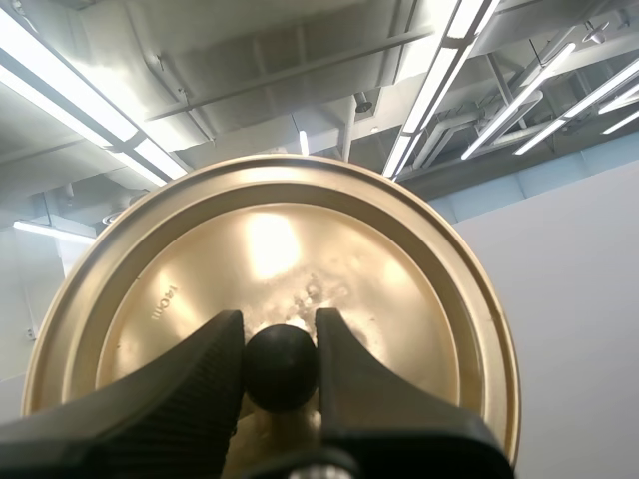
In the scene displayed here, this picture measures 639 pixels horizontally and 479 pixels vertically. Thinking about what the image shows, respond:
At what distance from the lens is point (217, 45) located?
184.4cm

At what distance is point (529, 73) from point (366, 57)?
2.179m

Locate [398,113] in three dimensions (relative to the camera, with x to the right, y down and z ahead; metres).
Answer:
(0.693, -1.199, 3.717)

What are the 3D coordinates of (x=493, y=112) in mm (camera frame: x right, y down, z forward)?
(1804, -1361, 4165)

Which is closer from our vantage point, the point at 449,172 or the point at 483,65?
the point at 483,65

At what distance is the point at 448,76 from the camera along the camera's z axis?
8.012ft

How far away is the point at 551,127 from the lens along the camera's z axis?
4.538 meters

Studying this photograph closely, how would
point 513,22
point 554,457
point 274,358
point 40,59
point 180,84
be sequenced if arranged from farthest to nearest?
point 513,22 > point 180,84 > point 40,59 > point 554,457 > point 274,358

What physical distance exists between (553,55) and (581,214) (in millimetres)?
3292

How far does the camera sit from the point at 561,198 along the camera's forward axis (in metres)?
0.544

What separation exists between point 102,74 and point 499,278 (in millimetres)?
1995

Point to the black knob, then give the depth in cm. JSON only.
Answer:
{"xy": [281, 367], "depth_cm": 11.7}

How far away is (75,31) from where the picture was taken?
1.702 m

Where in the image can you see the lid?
(271, 249)

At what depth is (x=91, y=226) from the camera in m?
3.762

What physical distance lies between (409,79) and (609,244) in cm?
285.7

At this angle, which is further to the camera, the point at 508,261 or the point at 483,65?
the point at 483,65

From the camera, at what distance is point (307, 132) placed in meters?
3.482

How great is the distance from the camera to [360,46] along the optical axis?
84.04 inches
